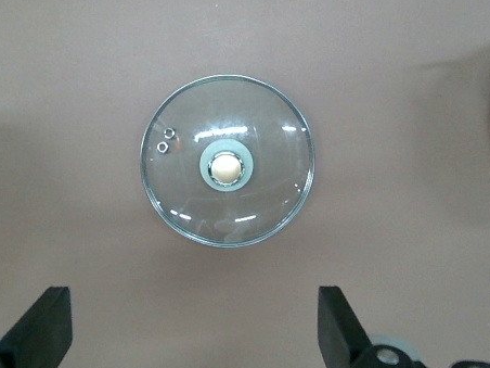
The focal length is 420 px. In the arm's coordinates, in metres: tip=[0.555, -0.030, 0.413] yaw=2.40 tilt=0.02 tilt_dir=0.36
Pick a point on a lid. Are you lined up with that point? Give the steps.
Lid: at (230, 159)
Going straight down, the gripper lands at: (218, 150)
Error right in the picture ≈ 0.015 m
Error up in the picture ≈ -0.008 m
Picture right, in the arm's axes = (cos(yaw), sin(yaw)) = (cos(2.40), sin(2.40)) = (-0.737, 0.675)
Picture up, in the arm's axes = (-sin(yaw), cos(yaw)) = (-0.675, -0.737)
Move = error right × picture right + error up × picture up = 0.015 × (-0.737, 0.675) + (-0.008) × (-0.675, -0.737) = (-0.006, 0.016) m
Target = tip + move = (0.555, -0.030) + (-0.006, 0.016) = (0.549, -0.014) m
Distance to move = √((-0.006)² + 0.016²) = 0.017 m
Lined up (within 0.02 m)? 0.017 < 0.02, so yes
